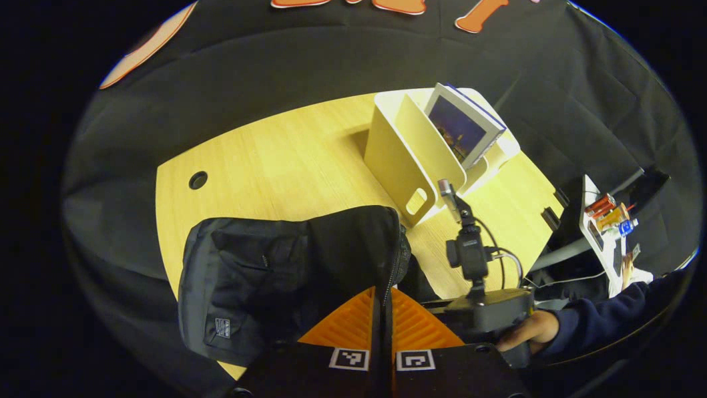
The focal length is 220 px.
Would you say the point at column 433, row 171 is behind the point at column 258, row 140, depth-wise, from the camera's view? Reply YES or NO. -> NO.
Which one is less deep in the scene, the point at column 300, row 141 or the point at column 274, row 316? -> The point at column 274, row 316.
Estimate depth: the point at column 223, row 279. No need to be exact. -> Around 11 inches.
How much distance separates the camera from the point at column 355, row 55? No need to be exact. -> Around 19 inches.
How far is it from the point at column 433, row 171 over to the point at column 274, row 316? No need to be exact. -> Around 17 inches.
How far from the camera would you say the point at column 218, row 128 is? No need to be exact. -> Around 20 inches.
How much distance lies between the point at column 355, row 55 and the point at column 218, row 128, point to point? No need to be exact. -> Around 18 inches.
